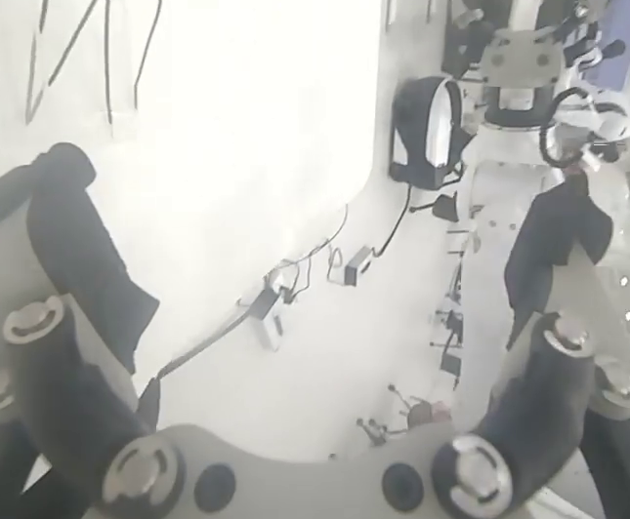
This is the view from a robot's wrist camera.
In camera coordinates, pixel (322, 421) has a depth of 2.997 m.
Pixel (149, 160) and pixel (343, 92) differ in depth, and the closer of them is pixel (149, 160).
The estimated depth of pixel (21, 210) from the camera is 0.094 m.
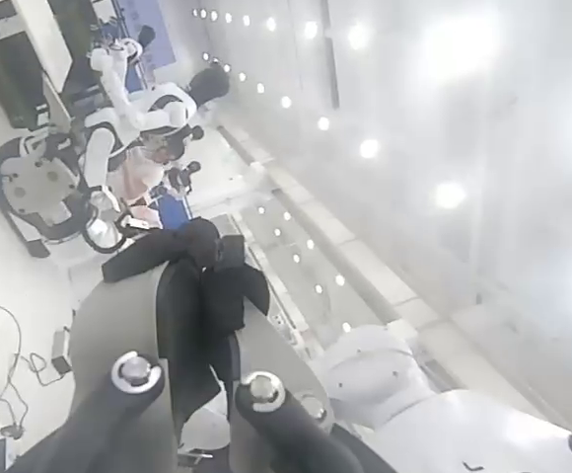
In camera coordinates, pixel (224, 121) has a depth of 7.216 m.
Pixel (55, 288) and pixel (222, 133) differ in depth, and the closer of them is pixel (55, 288).
The estimated depth of pixel (542, 292) from the camera is 5.052 m.
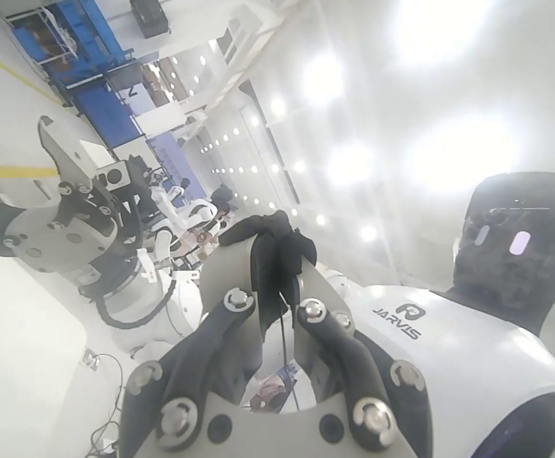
In camera coordinates, pixel (407, 94) has a depth of 4.109 m.
Pixel (52, 291) and pixel (193, 123) differ in depth, and the closer of them is pixel (52, 291).
The estimated depth of pixel (472, 182) from the camera is 3.903 m.
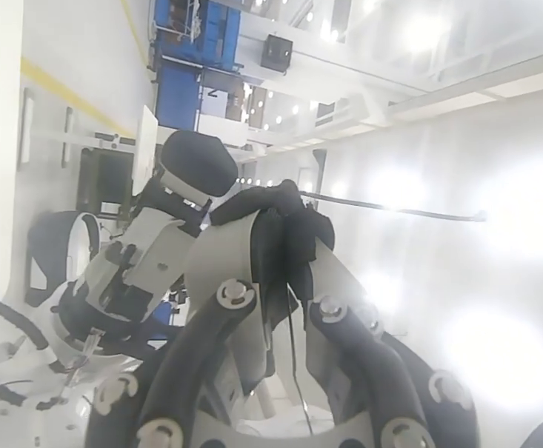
In camera coordinates, pixel (314, 16) has a depth of 6.265 m.
Pixel (397, 276) and pixel (490, 61) differ in depth, and the closer of them is pixel (490, 61).
The estimated depth of pixel (57, 65) from the camera is 2.415 m.
